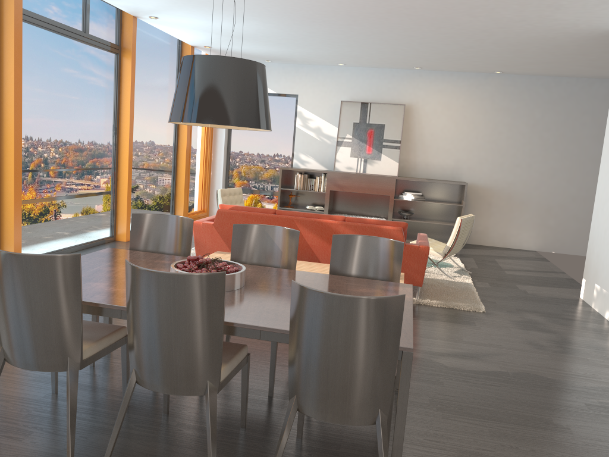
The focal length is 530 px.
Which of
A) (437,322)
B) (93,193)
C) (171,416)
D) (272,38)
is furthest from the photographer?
(272,38)

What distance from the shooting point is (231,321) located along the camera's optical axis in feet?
7.90

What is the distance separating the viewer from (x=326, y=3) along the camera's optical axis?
5.88m

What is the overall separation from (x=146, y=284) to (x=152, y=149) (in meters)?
6.74

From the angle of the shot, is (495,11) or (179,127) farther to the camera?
(179,127)

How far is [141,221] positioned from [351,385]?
2.28 m

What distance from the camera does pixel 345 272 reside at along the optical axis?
3591 mm

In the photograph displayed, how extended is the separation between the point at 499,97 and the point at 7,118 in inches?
311

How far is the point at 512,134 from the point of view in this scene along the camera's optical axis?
961 centimetres

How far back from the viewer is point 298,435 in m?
2.79

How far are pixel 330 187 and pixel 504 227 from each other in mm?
3322

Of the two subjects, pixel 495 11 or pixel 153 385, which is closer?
pixel 153 385

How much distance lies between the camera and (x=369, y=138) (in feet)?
32.4

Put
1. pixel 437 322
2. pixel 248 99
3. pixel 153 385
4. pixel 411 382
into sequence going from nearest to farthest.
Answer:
pixel 153 385, pixel 248 99, pixel 411 382, pixel 437 322

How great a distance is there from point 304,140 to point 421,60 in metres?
2.73

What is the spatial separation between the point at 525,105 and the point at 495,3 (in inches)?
181

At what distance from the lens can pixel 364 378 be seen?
2.15 meters

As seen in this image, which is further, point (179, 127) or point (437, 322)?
point (179, 127)

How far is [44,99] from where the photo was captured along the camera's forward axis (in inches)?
234

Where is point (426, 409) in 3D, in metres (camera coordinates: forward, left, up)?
(3.24, -0.75, -1.14)

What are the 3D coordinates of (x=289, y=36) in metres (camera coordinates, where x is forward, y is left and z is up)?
(7.76, 0.21, 2.76)

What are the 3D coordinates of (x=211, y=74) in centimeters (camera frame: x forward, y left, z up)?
(265, 47, 75)

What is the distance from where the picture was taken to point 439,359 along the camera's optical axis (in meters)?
4.05
